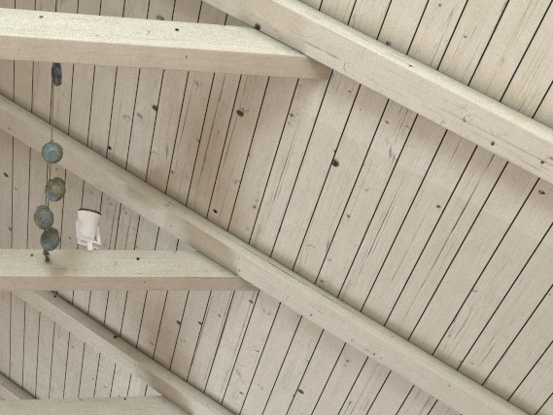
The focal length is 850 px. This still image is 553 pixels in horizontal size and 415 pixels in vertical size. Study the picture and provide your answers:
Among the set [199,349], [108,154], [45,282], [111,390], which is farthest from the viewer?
[111,390]

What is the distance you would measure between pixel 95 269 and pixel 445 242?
0.78 meters

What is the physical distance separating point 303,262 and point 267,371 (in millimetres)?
400

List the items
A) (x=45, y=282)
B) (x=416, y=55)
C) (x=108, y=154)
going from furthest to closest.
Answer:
(x=108, y=154), (x=45, y=282), (x=416, y=55)

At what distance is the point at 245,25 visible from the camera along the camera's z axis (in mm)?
1739

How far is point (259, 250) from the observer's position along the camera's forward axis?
6.60 ft

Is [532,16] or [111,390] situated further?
[111,390]

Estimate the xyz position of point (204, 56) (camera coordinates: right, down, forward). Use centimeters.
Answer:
(-13, -27, 160)

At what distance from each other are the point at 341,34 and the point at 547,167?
428 mm

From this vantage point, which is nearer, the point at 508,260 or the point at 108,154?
the point at 508,260

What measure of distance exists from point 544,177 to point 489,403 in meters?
0.56

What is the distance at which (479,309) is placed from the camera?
1.77m

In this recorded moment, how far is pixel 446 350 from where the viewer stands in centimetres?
187

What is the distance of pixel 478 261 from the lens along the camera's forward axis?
1.72 meters

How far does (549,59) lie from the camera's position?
1.47m

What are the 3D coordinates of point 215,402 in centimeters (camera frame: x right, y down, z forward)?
(-17, 55, 239)

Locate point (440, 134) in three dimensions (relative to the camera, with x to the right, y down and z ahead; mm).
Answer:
(300, -130, 1633)

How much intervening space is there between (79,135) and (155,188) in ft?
0.80

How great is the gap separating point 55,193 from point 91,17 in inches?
13.3

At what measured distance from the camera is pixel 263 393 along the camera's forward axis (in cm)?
226

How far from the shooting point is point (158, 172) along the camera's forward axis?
2063mm

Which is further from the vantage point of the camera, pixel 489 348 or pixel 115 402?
pixel 115 402

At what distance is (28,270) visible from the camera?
1887 mm
